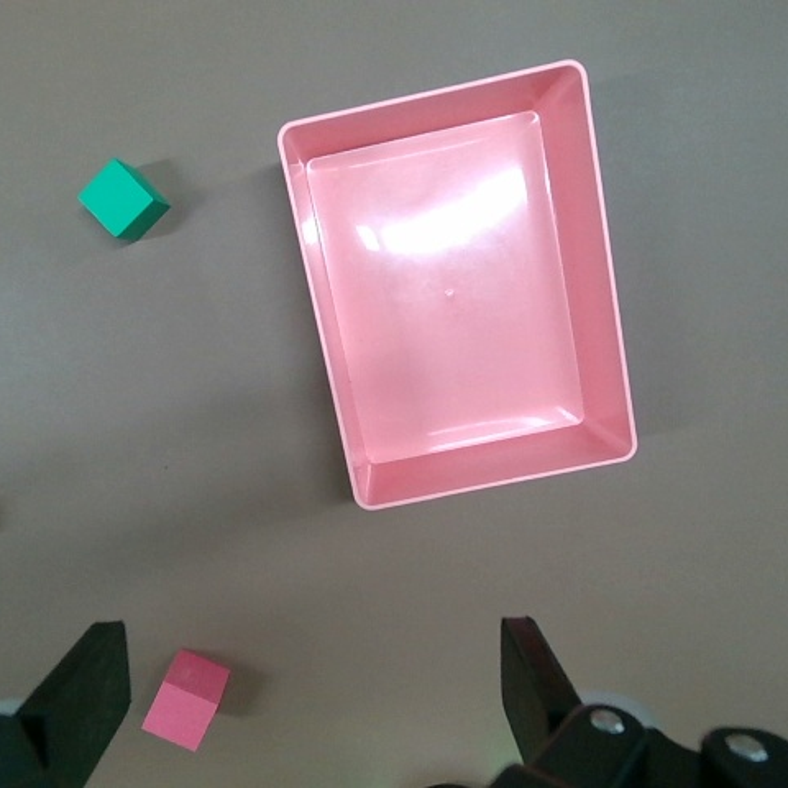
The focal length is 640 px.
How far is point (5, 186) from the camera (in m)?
0.603
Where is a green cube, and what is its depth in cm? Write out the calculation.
Pixel: (120, 197)
Edge pixels: (97, 175), (149, 227)
Apparent span = sqrt((149 - 97)**2 + (227 - 175)**2) = 74 px
Actual span ~ 6.2 cm
Depth = focal length * actual span / apparent span = 640 * 6.2 / 74 = 53.6 cm
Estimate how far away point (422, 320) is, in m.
0.615
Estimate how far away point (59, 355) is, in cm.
63.2
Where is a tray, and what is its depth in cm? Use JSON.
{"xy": [448, 206], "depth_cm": 59.4}
